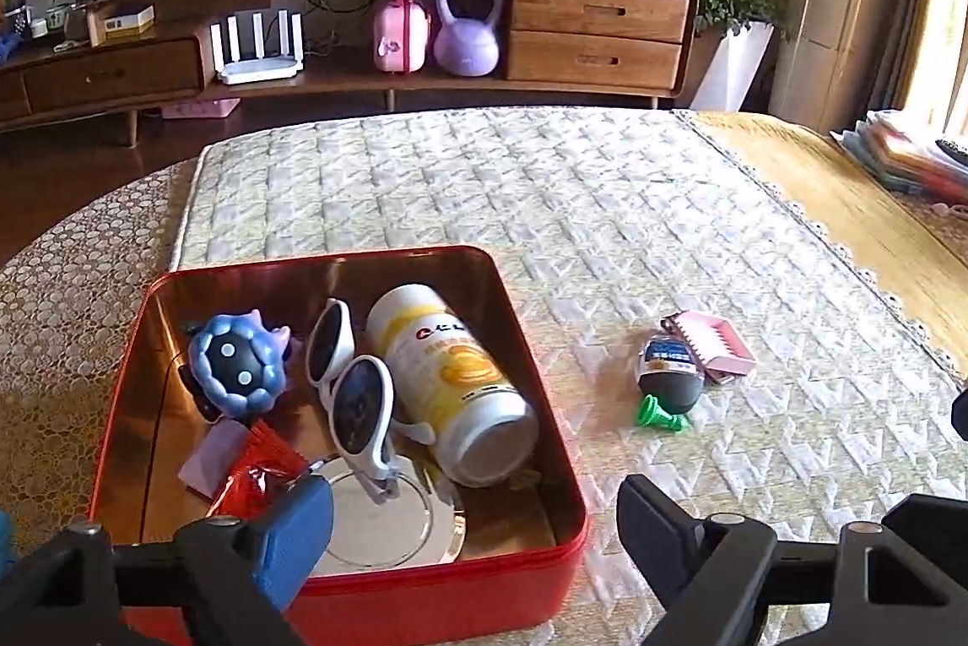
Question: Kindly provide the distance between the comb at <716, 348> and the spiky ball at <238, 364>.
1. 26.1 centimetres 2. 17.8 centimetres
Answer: 1

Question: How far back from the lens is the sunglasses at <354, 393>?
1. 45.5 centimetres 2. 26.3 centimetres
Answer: 2

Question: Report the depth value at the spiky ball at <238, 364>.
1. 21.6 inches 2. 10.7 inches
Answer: 2

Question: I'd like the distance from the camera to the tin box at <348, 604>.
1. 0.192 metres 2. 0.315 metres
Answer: 1

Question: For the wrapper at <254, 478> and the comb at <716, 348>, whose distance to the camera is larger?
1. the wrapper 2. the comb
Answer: 2

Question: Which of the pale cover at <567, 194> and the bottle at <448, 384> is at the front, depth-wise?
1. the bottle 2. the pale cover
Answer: 1

